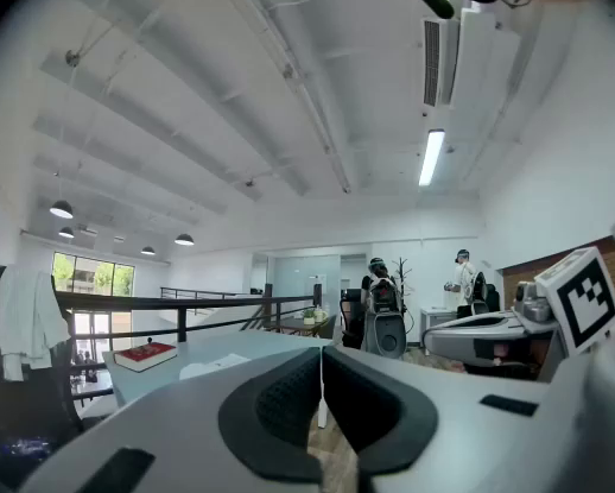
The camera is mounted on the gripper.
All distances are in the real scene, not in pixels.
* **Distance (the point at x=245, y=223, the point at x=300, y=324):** 4.0 metres
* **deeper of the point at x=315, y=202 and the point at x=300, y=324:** the point at x=315, y=202
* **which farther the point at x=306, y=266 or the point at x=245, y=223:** the point at x=306, y=266
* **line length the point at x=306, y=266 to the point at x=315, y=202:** 2.5 metres
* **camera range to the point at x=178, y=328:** 1.1 metres
